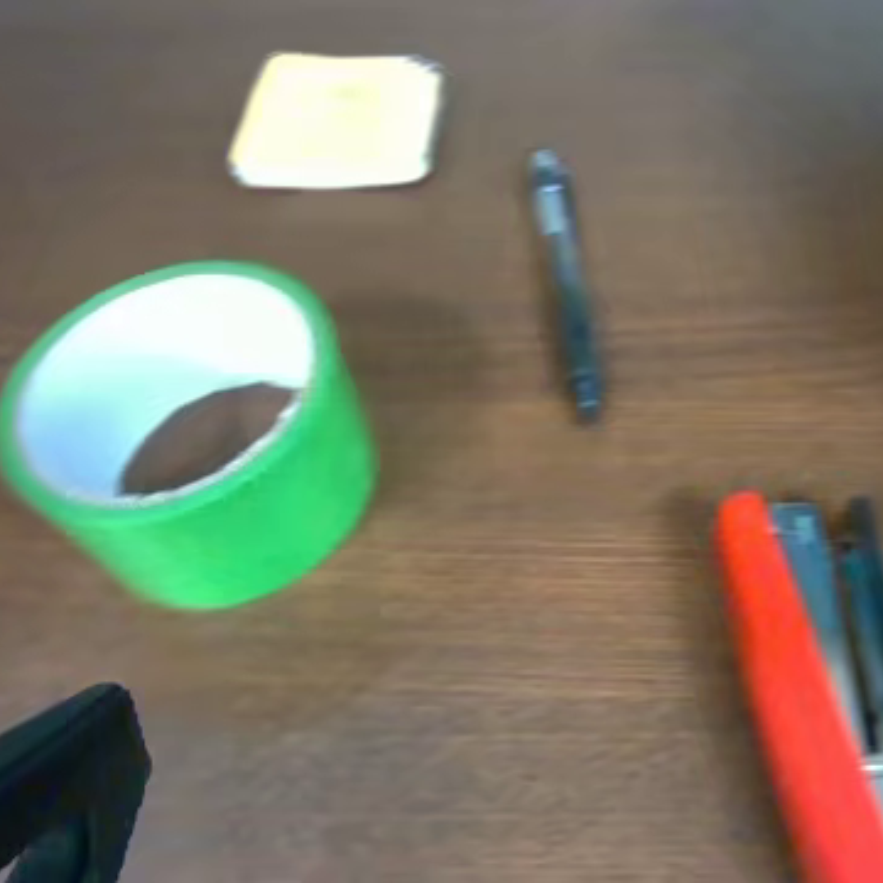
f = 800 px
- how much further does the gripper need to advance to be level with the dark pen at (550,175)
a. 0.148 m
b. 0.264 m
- b
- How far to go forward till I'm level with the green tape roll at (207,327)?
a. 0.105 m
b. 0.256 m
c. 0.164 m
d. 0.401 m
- c
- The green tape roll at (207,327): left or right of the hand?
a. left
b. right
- a
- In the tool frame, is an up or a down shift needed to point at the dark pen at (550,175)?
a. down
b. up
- b
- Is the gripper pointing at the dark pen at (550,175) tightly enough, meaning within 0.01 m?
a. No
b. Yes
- a
